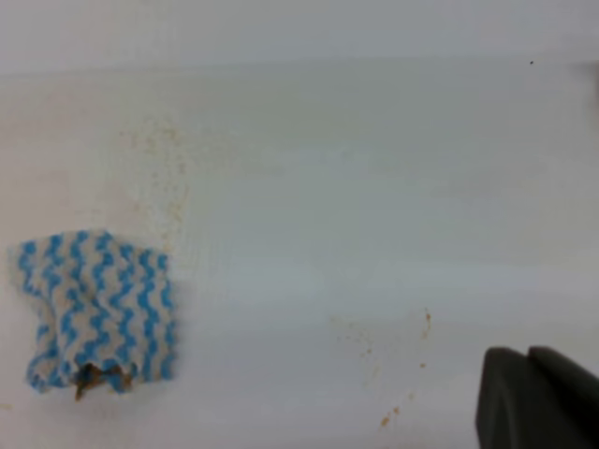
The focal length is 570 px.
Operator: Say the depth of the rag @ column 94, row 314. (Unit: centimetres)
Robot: 28.7 centimetres.
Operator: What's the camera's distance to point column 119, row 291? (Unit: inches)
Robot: 12.2 inches.
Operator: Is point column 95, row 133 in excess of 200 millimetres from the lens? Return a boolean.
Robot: True
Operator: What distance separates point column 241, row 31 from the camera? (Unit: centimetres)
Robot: 53.6 centimetres.
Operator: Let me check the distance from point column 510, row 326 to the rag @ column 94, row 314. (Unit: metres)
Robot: 0.221 metres.
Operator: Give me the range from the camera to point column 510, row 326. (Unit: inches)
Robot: 12.4 inches.
